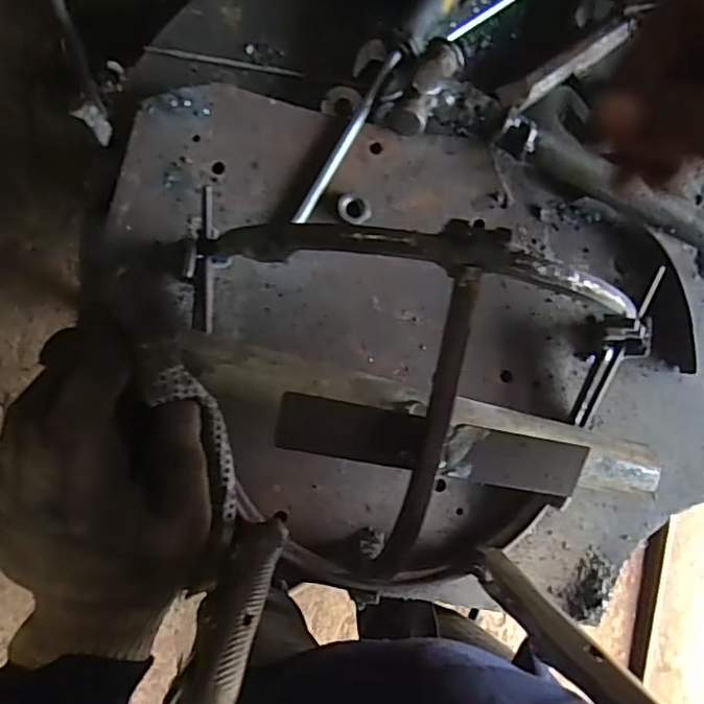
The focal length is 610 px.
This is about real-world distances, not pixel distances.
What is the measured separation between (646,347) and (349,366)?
0.17m

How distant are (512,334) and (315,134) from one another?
0.17m

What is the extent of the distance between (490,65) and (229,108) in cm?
17.8

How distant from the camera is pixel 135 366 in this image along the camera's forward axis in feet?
0.92

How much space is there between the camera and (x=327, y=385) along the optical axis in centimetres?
31.0

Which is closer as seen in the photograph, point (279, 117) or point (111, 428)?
point (111, 428)

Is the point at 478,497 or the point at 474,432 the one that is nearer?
the point at 474,432

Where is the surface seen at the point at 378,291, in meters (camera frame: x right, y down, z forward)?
(0.016, -0.036, 0.366)

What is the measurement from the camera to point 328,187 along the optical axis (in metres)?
0.36

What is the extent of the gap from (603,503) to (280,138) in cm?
30.2

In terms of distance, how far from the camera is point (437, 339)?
1.196 feet

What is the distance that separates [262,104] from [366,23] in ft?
0.32

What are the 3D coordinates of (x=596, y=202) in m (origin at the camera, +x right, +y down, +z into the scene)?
(0.152, -0.093, 0.375)

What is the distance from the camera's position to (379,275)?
36.6 centimetres

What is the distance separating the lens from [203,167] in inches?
13.99

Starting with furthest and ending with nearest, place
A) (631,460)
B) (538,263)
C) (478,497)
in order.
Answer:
(478,497) → (631,460) → (538,263)

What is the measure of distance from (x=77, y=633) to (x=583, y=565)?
28.8 centimetres

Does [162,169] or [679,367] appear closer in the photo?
[162,169]

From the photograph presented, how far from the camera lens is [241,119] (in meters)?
0.36

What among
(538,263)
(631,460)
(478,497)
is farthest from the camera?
(478,497)

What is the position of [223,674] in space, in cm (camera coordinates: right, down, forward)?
(-4.4, 10.9, 20.5)

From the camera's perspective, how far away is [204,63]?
378 mm

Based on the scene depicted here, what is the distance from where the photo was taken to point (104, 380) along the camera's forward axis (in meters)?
0.27
